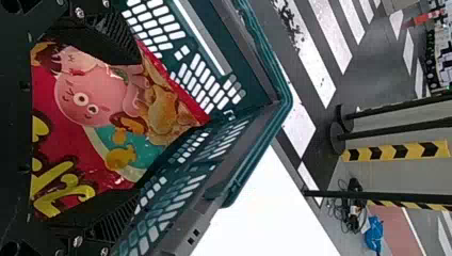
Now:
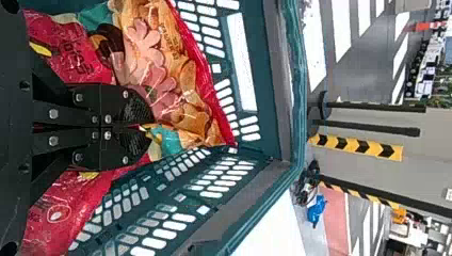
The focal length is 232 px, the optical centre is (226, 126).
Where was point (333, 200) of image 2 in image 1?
[389, 218]
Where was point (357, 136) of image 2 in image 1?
[390, 141]
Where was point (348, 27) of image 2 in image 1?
[342, 40]
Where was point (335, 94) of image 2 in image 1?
[352, 105]
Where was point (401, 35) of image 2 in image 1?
[401, 33]
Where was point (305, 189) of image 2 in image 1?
[352, 212]
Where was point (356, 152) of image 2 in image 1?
[395, 158]
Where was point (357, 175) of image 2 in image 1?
[406, 183]
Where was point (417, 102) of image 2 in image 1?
[445, 91]
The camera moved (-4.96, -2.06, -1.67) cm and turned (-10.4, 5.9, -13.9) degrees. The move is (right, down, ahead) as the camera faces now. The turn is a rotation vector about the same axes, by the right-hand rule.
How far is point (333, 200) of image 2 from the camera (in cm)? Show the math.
In image 1: (389, 218)
Lens distortion: small
Without the rotation = (389, 218) rotated by (10.4, -5.9, 13.9) degrees = (329, 198)
Disparity in x = 329 - 333 = -4 px, too small to triangulate
Depth: about 337.6 cm
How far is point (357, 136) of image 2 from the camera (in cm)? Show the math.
In image 1: (390, 141)
Lens distortion: small
Without the rotation = (390, 141) rotated by (10.4, -5.9, 13.9) degrees = (353, 133)
Disparity in x = 353 - 357 = -4 px, too small to triangulate
Depth: about 227.4 cm
